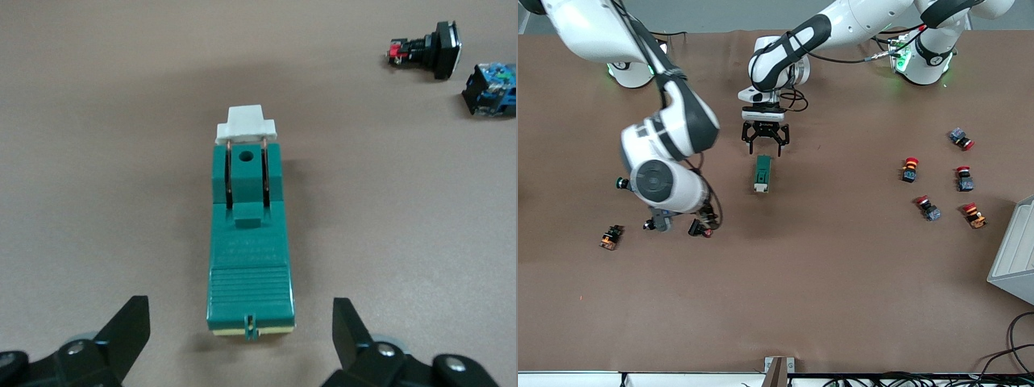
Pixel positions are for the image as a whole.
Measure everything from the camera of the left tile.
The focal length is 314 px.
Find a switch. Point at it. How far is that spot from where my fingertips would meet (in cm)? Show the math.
Where the fingertips would meet: pixel (240, 315), depth: about 16.4 cm
Switch: pixel (248, 251), depth: about 16.7 cm
Forward = object depth - fingertip depth = 16.7 - 16.4 = 0.3 cm
Right of the fingertips: about 0.4 cm
Down from the fingertips: about -3.3 cm
Straight-line distance = sqrt(forward^2 + right^2 + down^2) = sqrt(0.3^2 + 0.4^2 + (-3.3)^2) = 3.3 cm
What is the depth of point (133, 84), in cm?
31.4
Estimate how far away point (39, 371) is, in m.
0.10
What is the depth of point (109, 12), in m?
0.41
